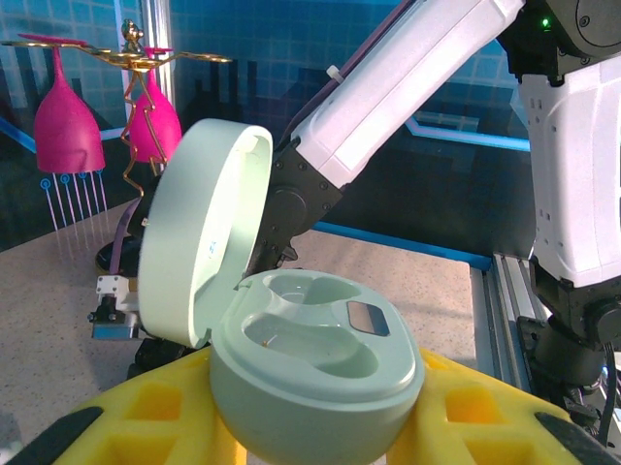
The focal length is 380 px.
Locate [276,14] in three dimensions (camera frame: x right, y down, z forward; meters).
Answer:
(-0.063, -0.402, 0.691)

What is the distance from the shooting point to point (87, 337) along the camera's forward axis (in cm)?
42.9

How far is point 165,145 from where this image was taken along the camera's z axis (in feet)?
1.911

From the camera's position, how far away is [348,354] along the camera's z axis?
7.0 centimetres

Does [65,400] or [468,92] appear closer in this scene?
[65,400]

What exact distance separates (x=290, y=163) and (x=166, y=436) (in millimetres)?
242

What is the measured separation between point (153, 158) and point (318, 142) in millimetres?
399

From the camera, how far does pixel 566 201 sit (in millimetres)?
316

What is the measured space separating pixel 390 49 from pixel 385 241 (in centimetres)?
52.3

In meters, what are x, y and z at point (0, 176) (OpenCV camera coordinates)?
(-0.470, -0.084, 0.566)

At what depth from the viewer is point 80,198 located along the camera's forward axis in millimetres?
699

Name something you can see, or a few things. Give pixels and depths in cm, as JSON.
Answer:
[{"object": "small green light", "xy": [544, 21], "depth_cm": 26.1}]

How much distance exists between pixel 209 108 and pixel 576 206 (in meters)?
0.705

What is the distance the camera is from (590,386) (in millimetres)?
391

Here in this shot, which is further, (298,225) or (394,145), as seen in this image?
(394,145)

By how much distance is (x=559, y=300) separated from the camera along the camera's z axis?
0.369m

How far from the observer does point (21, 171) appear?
593 millimetres

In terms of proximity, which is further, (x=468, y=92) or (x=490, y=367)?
(x=468, y=92)
